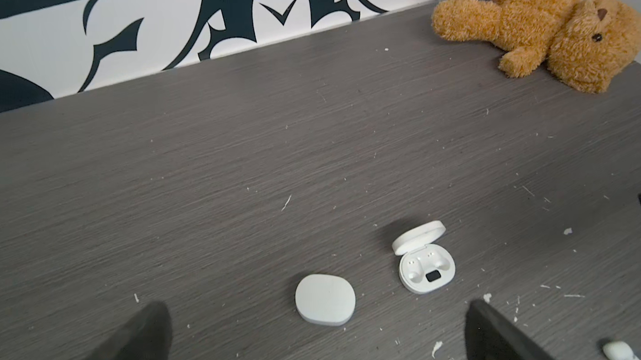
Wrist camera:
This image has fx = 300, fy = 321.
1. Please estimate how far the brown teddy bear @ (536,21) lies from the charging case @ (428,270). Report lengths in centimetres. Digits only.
45.6
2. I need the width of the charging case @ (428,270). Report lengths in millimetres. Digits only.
56
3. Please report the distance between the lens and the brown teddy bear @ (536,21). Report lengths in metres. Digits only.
0.517
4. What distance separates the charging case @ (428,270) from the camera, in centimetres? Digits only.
32.0
